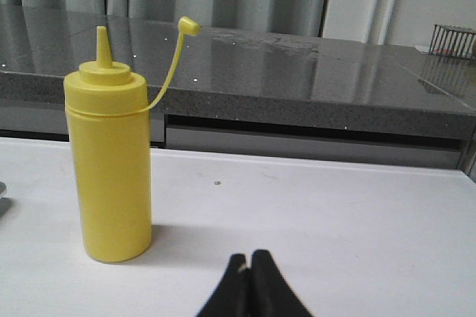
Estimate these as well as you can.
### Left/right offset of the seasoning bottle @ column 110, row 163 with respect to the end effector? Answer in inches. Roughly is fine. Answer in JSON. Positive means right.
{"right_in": -5}

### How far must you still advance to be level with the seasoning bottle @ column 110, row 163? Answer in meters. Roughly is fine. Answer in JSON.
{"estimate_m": 0.20}

